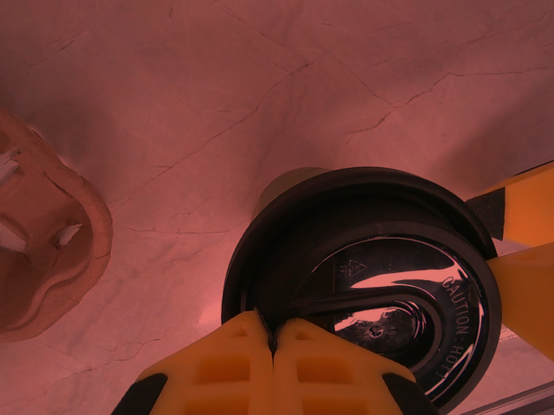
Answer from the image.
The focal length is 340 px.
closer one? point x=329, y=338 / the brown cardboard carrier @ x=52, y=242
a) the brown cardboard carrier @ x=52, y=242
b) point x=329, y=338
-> b
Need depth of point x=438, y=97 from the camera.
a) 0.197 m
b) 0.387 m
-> a
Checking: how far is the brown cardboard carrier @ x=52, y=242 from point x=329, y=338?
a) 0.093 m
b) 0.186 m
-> b
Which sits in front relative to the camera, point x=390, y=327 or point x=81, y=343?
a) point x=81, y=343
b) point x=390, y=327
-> b
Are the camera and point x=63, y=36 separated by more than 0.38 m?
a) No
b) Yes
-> a
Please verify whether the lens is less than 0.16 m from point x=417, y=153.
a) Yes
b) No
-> b
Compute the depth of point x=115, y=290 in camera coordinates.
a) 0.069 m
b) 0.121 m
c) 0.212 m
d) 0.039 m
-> c
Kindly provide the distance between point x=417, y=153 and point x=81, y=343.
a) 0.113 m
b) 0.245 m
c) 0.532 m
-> b
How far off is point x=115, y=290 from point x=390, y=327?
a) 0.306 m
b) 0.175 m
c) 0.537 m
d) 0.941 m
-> b
